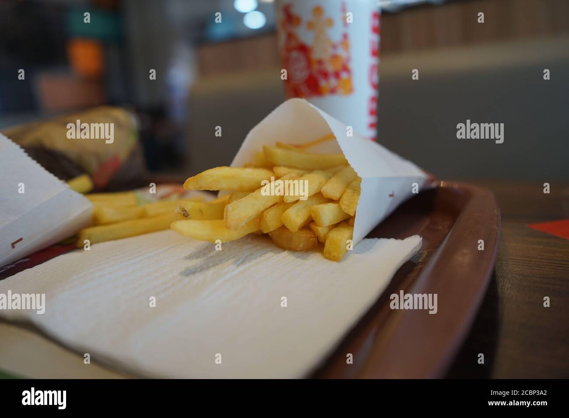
> How wide must the gripper open to fit around the french fry at x=124, y=229?
0.010 metres
